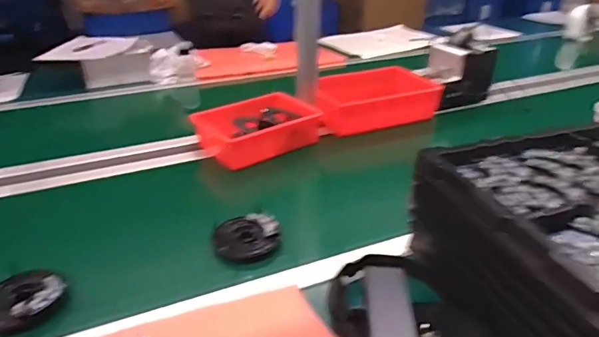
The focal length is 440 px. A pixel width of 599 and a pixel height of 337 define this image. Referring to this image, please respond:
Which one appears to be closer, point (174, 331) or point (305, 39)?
point (174, 331)

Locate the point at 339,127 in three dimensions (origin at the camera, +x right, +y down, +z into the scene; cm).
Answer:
(9.2, -9.4, 101.1)

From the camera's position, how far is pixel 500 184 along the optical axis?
22.55 inches

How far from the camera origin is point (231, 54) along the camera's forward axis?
163.8cm

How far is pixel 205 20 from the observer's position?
5.616 ft

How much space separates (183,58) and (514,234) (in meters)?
1.178

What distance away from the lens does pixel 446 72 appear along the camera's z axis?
3.754 ft

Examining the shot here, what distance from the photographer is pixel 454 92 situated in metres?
1.150

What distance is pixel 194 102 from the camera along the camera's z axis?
56.91 inches

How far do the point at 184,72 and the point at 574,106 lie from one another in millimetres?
1151

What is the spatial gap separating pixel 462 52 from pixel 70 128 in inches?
43.62

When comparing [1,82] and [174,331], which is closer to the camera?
[174,331]

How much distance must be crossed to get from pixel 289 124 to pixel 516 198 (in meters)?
0.503

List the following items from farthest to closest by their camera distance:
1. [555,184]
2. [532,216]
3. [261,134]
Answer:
1. [261,134]
2. [555,184]
3. [532,216]

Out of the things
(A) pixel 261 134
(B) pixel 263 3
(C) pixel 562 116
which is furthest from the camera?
(B) pixel 263 3

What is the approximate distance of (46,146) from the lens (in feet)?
4.079

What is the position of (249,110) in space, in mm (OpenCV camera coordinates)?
(-117, -136, 1047)

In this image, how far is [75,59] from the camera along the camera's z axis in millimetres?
1439

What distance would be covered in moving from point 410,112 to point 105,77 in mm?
923

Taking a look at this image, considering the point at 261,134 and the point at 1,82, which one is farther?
the point at 1,82

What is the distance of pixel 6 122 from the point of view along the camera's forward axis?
46.11 inches

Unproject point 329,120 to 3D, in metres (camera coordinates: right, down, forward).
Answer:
(0.068, -0.111, 1.016)

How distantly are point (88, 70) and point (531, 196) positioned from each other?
48.54 inches
